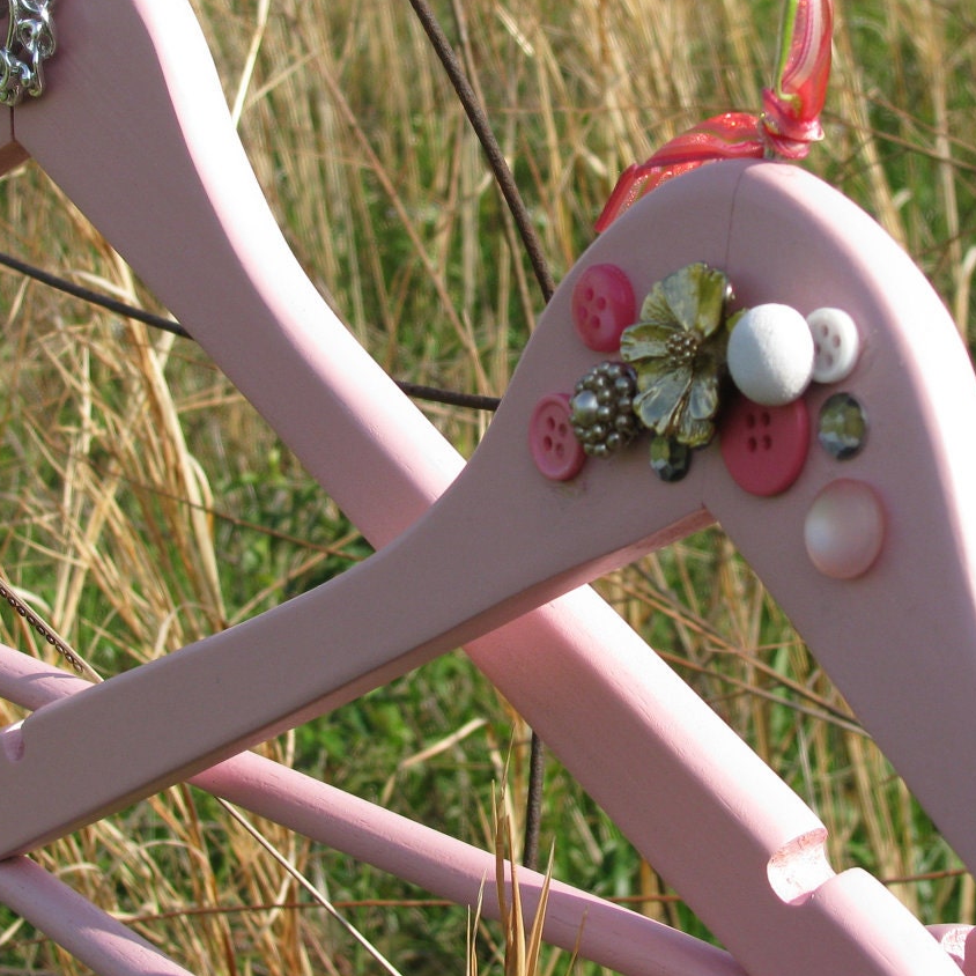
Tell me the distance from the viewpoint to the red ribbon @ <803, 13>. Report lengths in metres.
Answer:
I'd say 0.484 metres.
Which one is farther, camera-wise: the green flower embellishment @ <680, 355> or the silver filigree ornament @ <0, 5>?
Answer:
That would be the silver filigree ornament.
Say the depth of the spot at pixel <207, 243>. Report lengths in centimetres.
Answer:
About 57.2 centimetres.
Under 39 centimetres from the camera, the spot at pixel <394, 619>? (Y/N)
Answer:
N
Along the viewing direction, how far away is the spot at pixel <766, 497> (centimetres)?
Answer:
48.5 centimetres from the camera.
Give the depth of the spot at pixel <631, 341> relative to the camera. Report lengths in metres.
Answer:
About 0.493 metres.
